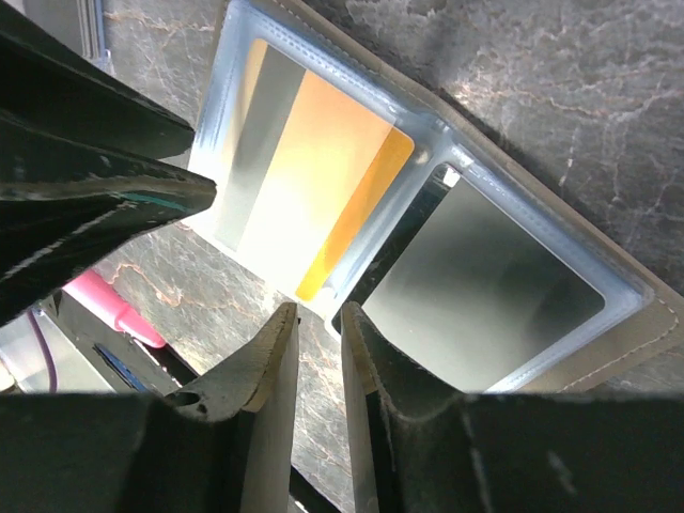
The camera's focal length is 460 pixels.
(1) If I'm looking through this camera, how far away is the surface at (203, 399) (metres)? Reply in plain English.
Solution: The surface at (203, 399) has a depth from the camera of 0.072 m.
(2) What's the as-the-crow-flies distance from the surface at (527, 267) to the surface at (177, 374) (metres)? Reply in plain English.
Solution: The actual distance between the surface at (527, 267) and the surface at (177, 374) is close to 0.283 m.
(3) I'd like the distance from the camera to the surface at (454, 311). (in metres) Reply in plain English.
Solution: The scene depth at the surface at (454, 311) is 0.144 m.
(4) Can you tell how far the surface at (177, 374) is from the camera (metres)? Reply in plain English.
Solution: Seen from the camera, the surface at (177, 374) lies at a depth of 0.336 m.
